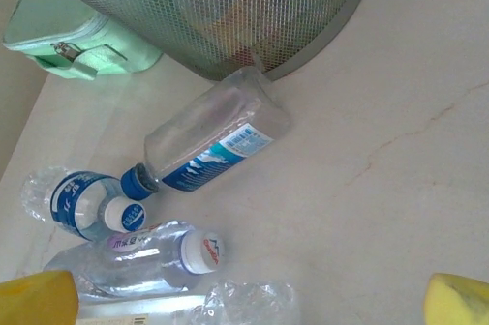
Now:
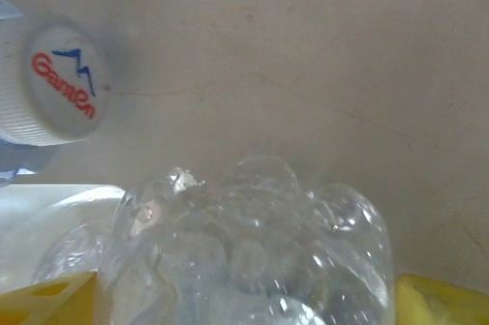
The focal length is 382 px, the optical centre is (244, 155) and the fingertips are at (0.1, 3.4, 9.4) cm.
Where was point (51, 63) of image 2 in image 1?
[208, 242]
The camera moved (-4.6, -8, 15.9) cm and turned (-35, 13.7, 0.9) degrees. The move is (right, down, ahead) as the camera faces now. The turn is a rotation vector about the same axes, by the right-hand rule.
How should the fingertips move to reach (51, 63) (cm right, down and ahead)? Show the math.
In image 1: (208, 242)
Lens distortion: small
Without the rotation = (208, 242) rotated by (35, -13.7, -0.9) degrees = (104, -2)
Disparity in y = -2 - 63 = -65 px
Pixels from centre = -2 - 155 = -157 px
Depth = (focal length × move down - pixels from centre × move ahead) / disparity = (382 × (-8) - (-157) × 15.9) / (-65) = (-3056 - (-2496.3)) / (-65) = -559.7 / (-65) = 8.6 cm
Right of the camera = (x - centre x) × depth / focal length = (51 - 244) × 8.6 / 382 = -4.3 cm
Down from the camera = (y - centre y) × depth / focal length = (63 - 155) × 8.6 / 382 = -2.1 cm
From the fingertips = (right, down, depth) - fingertips = (-4.3, -2.1, 8.6) - (0.1, 3.4, 9.4) = (-4.4, -5.5, -0.8) cm
Between the fingers? no
